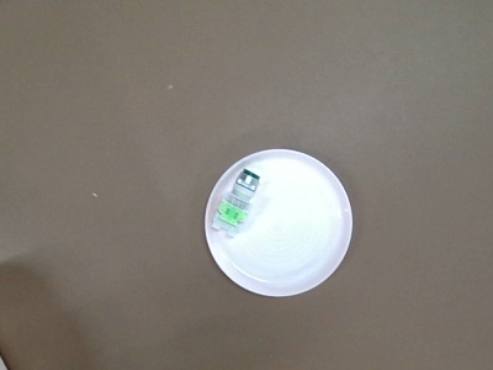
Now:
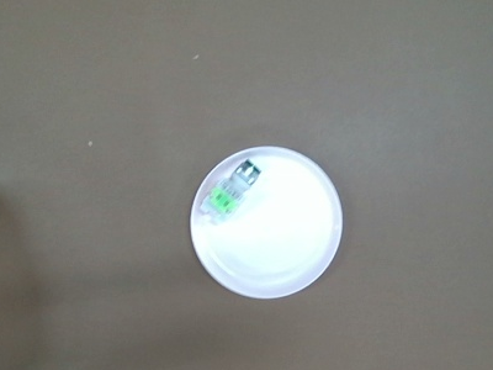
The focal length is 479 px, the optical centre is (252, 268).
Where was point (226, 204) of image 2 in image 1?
[235, 216]
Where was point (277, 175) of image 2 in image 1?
[277, 176]
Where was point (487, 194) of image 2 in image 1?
[483, 137]
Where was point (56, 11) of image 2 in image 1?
[31, 83]
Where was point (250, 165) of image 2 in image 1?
[249, 173]
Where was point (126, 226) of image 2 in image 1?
[148, 262]
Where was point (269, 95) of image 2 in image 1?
[248, 103]
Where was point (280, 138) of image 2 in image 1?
[270, 140]
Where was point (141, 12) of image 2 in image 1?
[108, 61]
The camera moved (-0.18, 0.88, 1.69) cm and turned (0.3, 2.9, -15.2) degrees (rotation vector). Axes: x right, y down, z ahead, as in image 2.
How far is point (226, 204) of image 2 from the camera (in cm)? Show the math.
Match in image 1: (235, 216)
Lens distortion: small
Without the rotation = (235, 216) rotated by (-0.3, -2.9, 15.2) degrees = (225, 213)
Disparity in y = 213 − 204 = 9 px, too small to triangulate
Estimated depth ≈ 56.9 cm
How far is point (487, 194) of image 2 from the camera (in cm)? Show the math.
Match in image 1: (483, 137)
Lens distortion: small
Without the rotation = (483, 137) rotated by (-0.3, -2.9, 15.2) degrees = (479, 203)
Disparity in y = 203 − 194 = 9 px, too small to triangulate
Estimated depth ≈ 58.8 cm
